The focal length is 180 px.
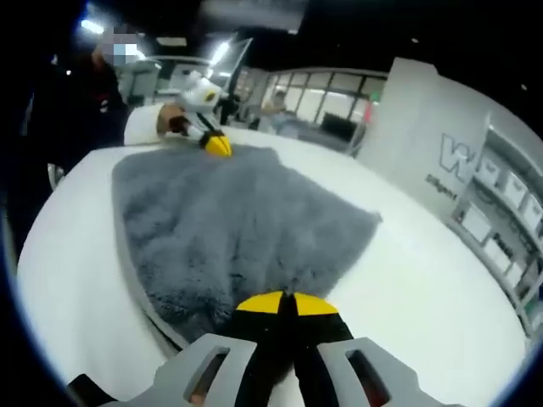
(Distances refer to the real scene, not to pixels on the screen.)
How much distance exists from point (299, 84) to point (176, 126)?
5562 millimetres

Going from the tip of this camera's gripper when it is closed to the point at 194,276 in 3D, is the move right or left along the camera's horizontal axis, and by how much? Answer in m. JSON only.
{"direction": "left", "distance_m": 0.069}

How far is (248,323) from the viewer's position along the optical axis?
73mm

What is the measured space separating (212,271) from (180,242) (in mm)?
37

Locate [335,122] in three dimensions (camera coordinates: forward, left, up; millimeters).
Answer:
(3523, -1158, 1957)

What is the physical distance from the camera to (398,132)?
201.9cm

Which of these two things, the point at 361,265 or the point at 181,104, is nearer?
the point at 361,265

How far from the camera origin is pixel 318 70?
3800 millimetres

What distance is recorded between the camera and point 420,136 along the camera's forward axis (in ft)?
5.872

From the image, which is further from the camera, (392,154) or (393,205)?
(392,154)

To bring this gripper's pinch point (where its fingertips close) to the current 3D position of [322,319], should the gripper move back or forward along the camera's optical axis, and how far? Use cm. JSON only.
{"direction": "back", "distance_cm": 5.0}

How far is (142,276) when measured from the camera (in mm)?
89

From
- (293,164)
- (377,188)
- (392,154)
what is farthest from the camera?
(392,154)

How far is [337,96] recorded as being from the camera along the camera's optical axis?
357.1cm

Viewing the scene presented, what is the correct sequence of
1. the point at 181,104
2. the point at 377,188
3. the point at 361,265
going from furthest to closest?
the point at 377,188, the point at 181,104, the point at 361,265

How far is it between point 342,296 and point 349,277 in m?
0.030

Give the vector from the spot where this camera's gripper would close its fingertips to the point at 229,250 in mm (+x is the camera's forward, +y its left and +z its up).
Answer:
(5, 52, 25)

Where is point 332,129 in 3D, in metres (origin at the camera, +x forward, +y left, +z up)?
(3.611, -1.089, 1.817)

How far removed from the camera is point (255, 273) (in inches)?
4.85

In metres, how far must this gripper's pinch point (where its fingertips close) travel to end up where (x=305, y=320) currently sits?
0.050

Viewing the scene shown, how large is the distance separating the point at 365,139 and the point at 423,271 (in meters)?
2.718

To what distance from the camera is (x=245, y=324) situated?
0.072 metres

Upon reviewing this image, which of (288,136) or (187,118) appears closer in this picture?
(187,118)

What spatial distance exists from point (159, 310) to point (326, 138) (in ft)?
8.602

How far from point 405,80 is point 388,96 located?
1.393 feet

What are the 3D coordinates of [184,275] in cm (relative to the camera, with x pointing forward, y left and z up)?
(10.1, 6.5, -4.2)

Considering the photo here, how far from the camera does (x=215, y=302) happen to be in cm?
9.6
